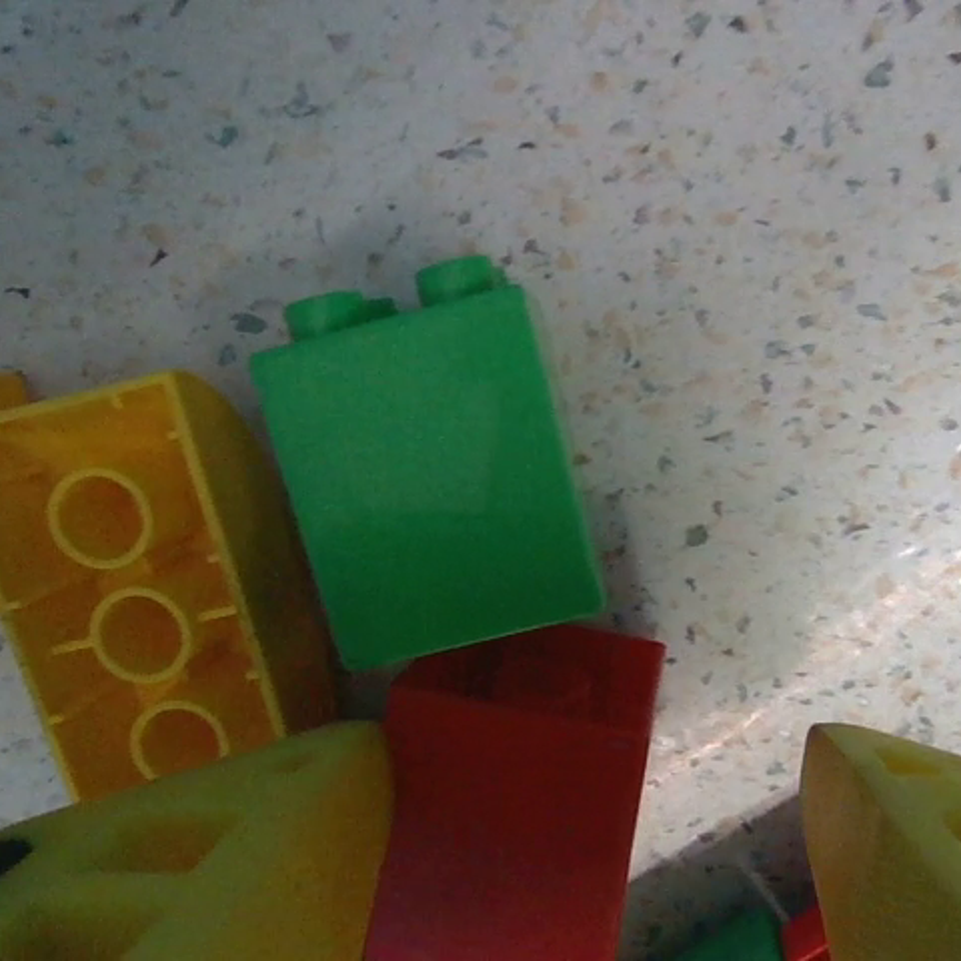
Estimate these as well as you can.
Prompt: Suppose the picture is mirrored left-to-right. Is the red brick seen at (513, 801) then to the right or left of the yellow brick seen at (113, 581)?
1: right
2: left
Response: 2

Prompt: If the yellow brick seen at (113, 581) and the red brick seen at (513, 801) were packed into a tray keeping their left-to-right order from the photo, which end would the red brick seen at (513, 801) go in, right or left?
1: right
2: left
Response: 1

